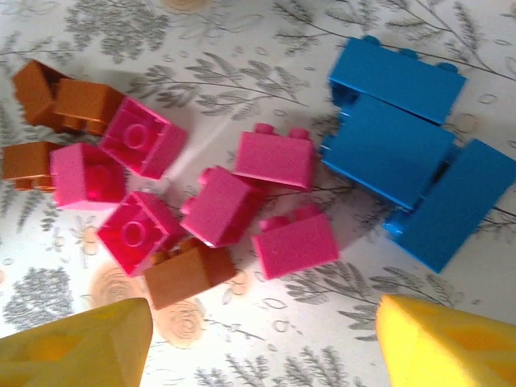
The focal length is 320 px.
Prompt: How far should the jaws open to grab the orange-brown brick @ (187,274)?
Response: 0.019 m

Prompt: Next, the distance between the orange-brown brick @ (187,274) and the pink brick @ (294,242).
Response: 0.050 m

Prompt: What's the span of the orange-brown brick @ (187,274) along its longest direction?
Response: 0.042 m

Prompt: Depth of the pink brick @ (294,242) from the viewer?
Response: 0.127 m

